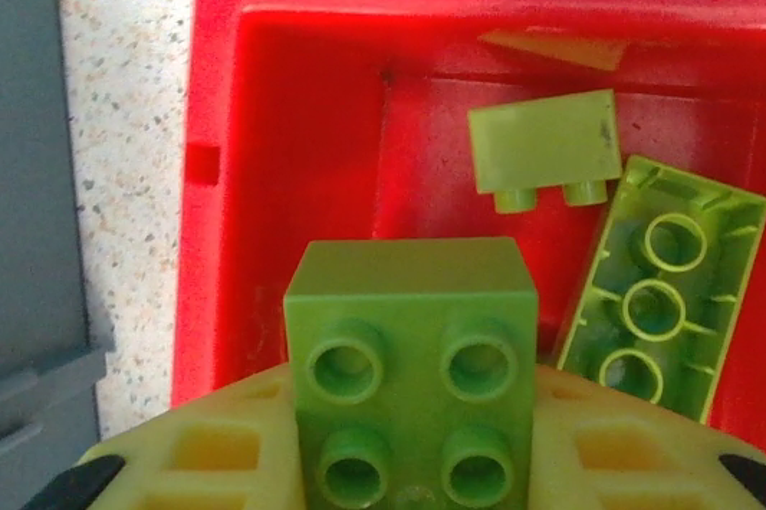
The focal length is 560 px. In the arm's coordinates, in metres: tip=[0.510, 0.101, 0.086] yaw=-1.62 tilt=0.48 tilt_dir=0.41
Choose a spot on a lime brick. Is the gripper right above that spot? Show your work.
Lime brick: at (411, 397)
Going straight down, the gripper lands at: (418, 394)
Error right in the picture ≈ 0.004 m
Error up in the picture ≈ 0.008 m
Picture right, in the arm's axes = (cos(yaw), sin(yaw)) = (cos(-1.62), sin(-1.62)) = (-0.049, -0.999)
Picture up, in the arm's axes = (-sin(yaw), cos(yaw)) = (0.999, -0.049)
Move = error right * picture right + error up * picture up = 0.004 * (-0.049, -0.999) + 0.008 * (0.999, -0.049) = (0.008, -0.004) m
New position = tip + move = (0.510, 0.101) + (0.008, -0.004) = (0.518, 0.097) m
Distance to move = sqrt(0.008^2 + (-0.004)^2) = 0.009 m
Lined up (within 0.02 m)? 0.009 < 0.02, so yes
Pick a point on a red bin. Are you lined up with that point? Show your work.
Red bin: at (280, 153)
Going straight down, the gripper lands at: (418, 394)
Error right in the picture ≈ -0.028 m
Error up in the picture ≈ 0.040 m
Picture right, in the arm's axes = (cos(yaw), sin(yaw)) = (cos(-1.62), sin(-1.62)) = (-0.049, -0.999)
Picture up, in the arm's axes = (-sin(yaw), cos(yaw)) = (0.999, -0.049)
Move = error right * picture right + error up * picture up = -0.028 * (-0.049, -0.999) + 0.040 * (0.999, -0.049) = (0.041, 0.026) m
New position = tip + move = (0.510, 0.101) + (0.041, 0.026) = (0.551, 0.127) m
Distance to move = sqrt(0.041^2 + 0.026^2) = 0.049 m
Lined up (within 0.02 m)? 0.049 >= 0.02, so no
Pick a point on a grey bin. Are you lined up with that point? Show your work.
Grey bin: at (6, 122)
Going straight down, the gripper lands at: (418, 394)
Error right in the picture ≈ -0.137 m
Error up in the picture ≈ 0.052 m
Picture right, in the arm's axes = (cos(yaw), sin(yaw)) = (cos(-1.62), sin(-1.62)) = (-0.049, -0.999)
Picture up, in the arm's axes = (-sin(yaw), cos(yaw)) = (0.999, -0.049)
Move = error right * picture right + error up * picture up = -0.137 * (-0.049, -0.999) + 0.052 * (0.999, -0.049) = (0.059, 0.134) m
New position = tip + move = (0.510, 0.101) + (0.059, 0.134) = (0.569, 0.235) m
Distance to move = sqrt(0.059^2 + 0.134^2) = 0.146 m
Lined up (within 0.02 m)? 0.146 >= 0.02, so no
